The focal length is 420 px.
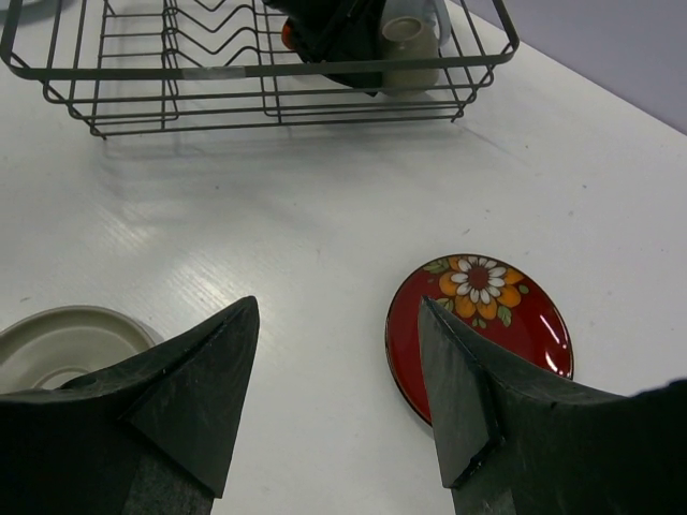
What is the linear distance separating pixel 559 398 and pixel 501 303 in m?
0.329

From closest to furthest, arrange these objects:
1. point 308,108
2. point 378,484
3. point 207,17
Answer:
point 378,484 < point 308,108 < point 207,17

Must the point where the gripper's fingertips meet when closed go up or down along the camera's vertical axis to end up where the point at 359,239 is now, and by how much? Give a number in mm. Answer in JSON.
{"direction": "up", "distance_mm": 33}

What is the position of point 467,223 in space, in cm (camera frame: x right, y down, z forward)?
(11.4, -3.1, 41.6)

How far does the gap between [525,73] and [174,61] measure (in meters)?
0.412

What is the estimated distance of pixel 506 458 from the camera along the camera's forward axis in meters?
0.062

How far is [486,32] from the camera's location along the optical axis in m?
0.543

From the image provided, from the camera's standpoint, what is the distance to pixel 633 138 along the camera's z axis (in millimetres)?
493

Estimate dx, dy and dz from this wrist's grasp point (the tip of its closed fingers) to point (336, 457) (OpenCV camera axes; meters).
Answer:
(-0.006, 0.133, 0.166)

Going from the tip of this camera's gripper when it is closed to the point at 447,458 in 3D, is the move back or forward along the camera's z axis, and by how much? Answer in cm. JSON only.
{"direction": "back", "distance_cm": 4.8}

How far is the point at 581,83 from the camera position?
20.61 inches

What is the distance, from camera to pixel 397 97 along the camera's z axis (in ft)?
1.542

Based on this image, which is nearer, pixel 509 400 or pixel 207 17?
pixel 509 400

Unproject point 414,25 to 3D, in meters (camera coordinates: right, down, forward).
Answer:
(0.064, -0.234, 0.426)

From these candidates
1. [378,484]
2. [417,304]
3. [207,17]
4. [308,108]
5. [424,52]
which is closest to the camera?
[378,484]

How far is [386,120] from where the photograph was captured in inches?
17.90

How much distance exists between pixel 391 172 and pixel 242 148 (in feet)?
0.498

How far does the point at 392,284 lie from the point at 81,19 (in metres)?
0.444

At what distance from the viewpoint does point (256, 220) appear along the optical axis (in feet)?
1.280

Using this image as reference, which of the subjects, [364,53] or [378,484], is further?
[364,53]

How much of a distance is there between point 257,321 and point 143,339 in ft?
0.731

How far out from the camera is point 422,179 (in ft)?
1.416

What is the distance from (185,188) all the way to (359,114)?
0.648 ft

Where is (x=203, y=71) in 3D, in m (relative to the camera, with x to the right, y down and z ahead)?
(-0.110, -0.136, 0.310)

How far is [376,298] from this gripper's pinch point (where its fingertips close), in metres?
0.225

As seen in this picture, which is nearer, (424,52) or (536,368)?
(536,368)

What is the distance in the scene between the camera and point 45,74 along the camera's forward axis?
0.953ft
